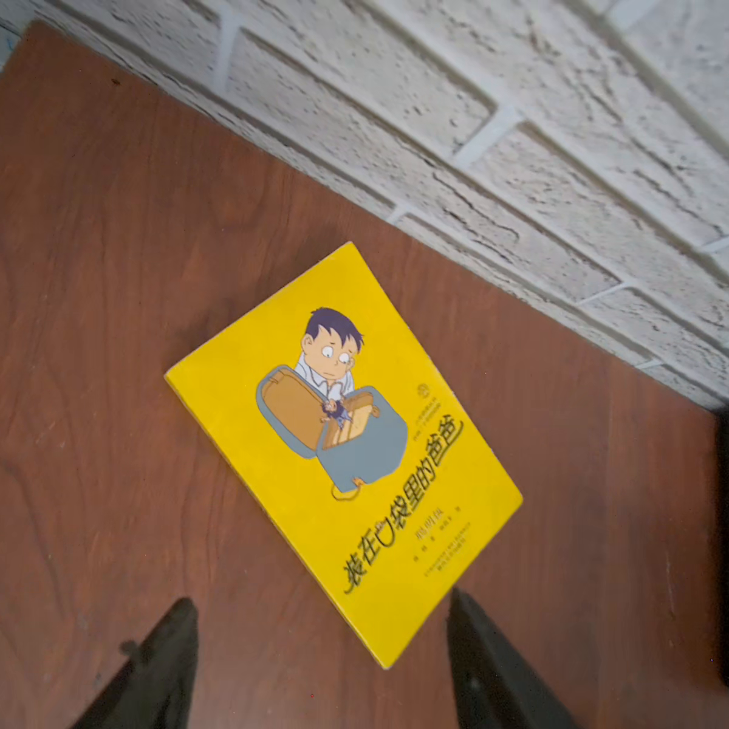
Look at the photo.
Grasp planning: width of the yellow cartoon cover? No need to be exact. 15cm
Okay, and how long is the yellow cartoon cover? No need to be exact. 22cm
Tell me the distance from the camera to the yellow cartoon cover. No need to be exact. 26cm
